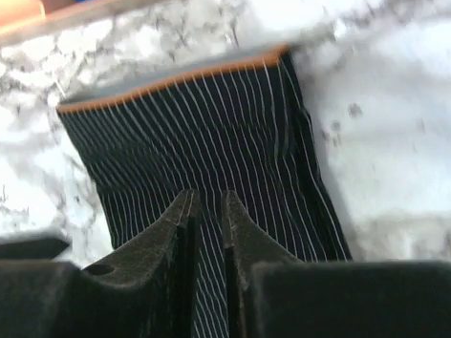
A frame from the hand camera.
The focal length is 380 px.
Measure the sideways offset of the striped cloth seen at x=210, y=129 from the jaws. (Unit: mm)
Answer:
left 2
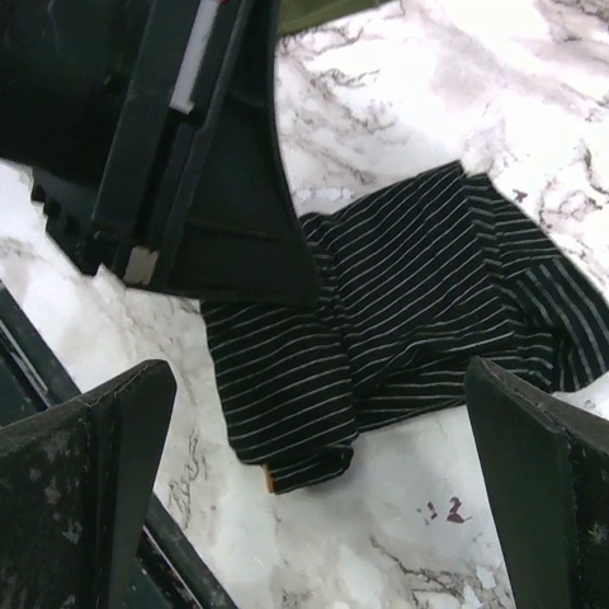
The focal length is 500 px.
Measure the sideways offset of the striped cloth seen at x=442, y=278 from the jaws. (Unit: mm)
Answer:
right 49
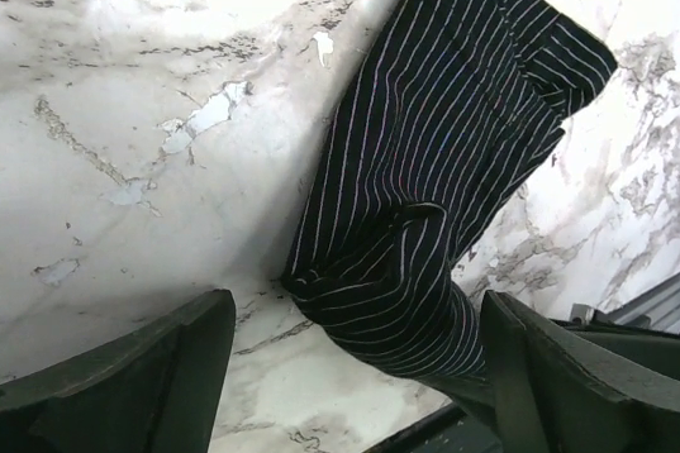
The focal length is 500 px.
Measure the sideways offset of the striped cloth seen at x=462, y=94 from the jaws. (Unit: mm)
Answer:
right 39
